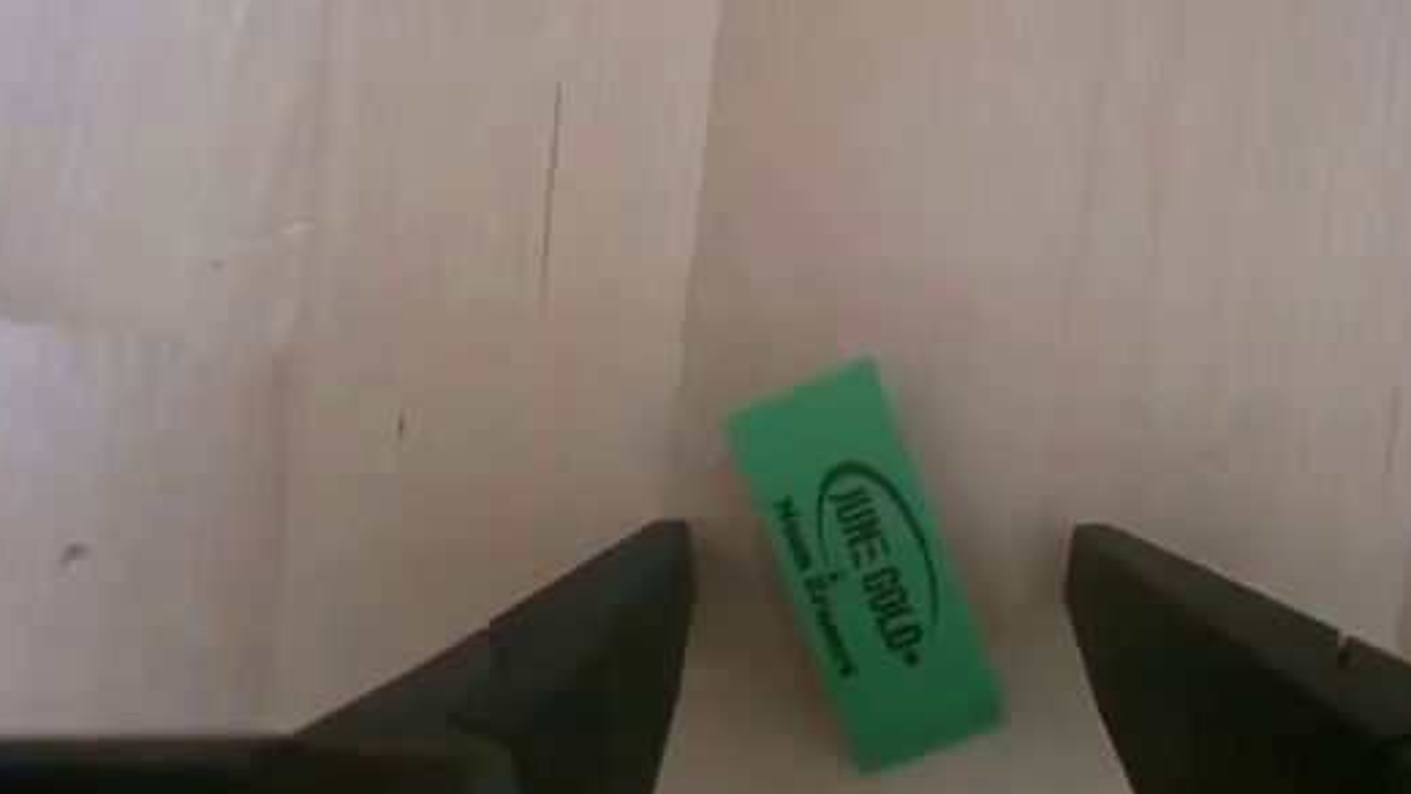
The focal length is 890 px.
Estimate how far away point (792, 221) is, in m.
0.089
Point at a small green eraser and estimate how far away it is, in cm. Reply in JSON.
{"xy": [838, 496], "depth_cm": 8.6}
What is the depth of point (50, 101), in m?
0.091
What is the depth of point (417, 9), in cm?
9.1
